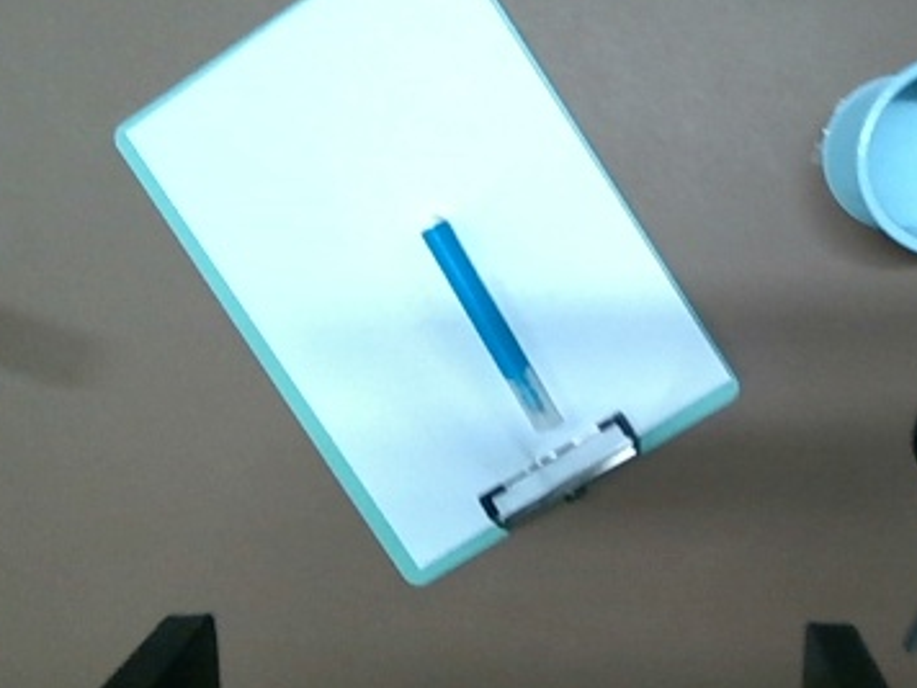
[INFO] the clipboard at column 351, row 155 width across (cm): 22.1
